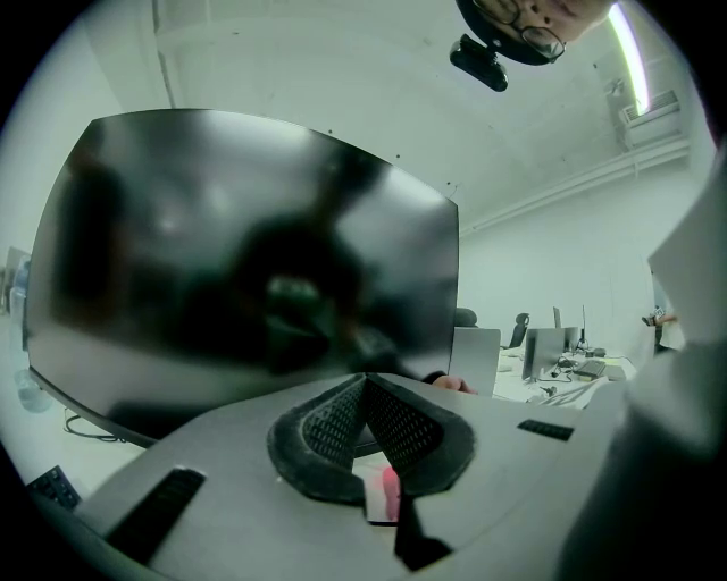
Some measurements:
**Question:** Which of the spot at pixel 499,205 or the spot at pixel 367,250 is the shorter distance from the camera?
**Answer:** the spot at pixel 367,250

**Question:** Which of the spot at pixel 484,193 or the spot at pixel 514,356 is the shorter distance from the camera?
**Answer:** the spot at pixel 514,356

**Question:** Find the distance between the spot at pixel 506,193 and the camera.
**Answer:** 2.42 meters

